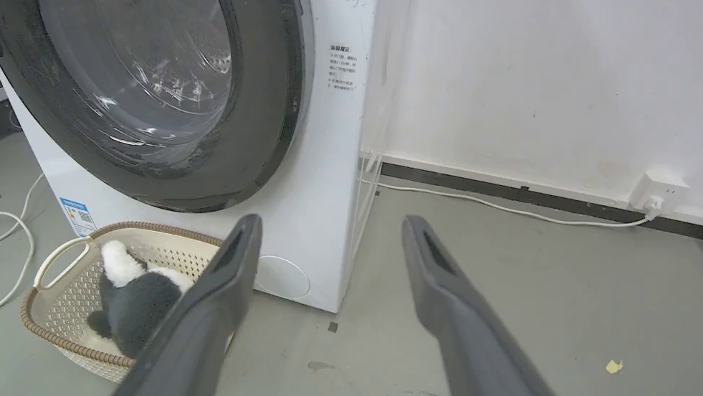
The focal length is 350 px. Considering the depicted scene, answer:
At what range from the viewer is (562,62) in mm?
812

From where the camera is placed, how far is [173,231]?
0.603 m

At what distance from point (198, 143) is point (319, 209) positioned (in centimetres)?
19.1

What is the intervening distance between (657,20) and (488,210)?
524mm

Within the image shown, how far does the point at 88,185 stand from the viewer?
60.8 cm

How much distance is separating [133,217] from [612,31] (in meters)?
1.029

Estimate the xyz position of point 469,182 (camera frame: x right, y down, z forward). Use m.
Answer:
(0.326, -0.044, 1.017)

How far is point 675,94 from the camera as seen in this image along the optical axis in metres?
0.798

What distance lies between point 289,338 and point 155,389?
625 millimetres

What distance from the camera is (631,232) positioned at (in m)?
0.962

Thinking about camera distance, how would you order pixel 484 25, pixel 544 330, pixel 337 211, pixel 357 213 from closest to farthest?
pixel 337 211
pixel 357 213
pixel 544 330
pixel 484 25

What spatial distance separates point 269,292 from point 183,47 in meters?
0.438

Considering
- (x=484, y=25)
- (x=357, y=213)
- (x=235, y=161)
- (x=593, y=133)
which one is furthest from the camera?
(x=593, y=133)

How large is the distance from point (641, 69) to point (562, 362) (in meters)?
0.631

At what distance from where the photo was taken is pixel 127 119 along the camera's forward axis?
52.4 centimetres

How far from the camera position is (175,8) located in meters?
0.428

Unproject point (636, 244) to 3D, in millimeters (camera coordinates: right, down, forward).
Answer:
(715, 118, 927)

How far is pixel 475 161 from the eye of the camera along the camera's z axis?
98.6 cm

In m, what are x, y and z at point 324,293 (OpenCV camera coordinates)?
(-0.050, 0.169, 0.621)

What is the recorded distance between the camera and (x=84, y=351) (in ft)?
1.378

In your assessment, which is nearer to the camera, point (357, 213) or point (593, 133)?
point (357, 213)

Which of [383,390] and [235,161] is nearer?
[235,161]
